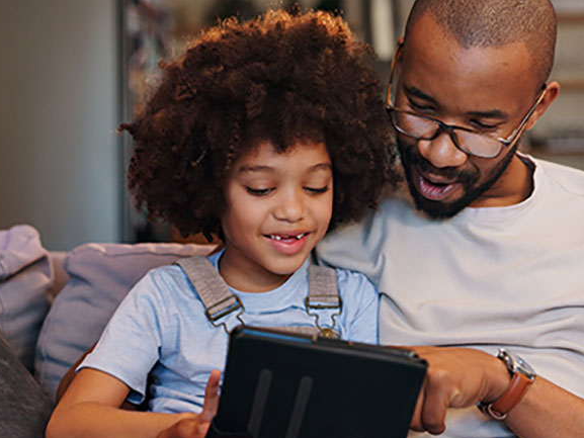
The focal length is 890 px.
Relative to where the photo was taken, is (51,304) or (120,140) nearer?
(51,304)

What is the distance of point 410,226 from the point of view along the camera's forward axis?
1368 millimetres

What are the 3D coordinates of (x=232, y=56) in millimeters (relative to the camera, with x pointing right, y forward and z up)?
(-84, 1243, 229)

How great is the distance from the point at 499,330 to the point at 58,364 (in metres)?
0.77

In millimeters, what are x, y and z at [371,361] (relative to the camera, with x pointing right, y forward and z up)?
(80, 885, -142)

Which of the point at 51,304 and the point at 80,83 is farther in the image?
the point at 80,83

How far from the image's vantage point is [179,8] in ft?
22.1

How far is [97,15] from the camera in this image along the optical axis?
14.3 feet

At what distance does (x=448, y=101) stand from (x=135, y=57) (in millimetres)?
3528

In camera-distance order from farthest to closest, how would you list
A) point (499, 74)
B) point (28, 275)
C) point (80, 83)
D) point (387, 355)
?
point (80, 83), point (28, 275), point (499, 74), point (387, 355)

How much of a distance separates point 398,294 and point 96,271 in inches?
23.8

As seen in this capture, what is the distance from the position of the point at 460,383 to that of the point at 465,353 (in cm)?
6

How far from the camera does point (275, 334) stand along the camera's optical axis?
892mm

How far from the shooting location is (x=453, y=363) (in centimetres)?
104

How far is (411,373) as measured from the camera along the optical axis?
887 mm

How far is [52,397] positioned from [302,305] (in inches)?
20.0

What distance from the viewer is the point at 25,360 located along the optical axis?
1633 mm

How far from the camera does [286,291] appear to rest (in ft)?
4.28

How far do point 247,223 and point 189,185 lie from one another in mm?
130

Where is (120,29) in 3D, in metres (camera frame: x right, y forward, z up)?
(-0.84, 4.38, 0.93)

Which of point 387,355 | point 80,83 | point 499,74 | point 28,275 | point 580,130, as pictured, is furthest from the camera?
point 580,130

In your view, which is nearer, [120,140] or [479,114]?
[479,114]

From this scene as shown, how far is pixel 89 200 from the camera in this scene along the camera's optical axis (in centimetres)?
446
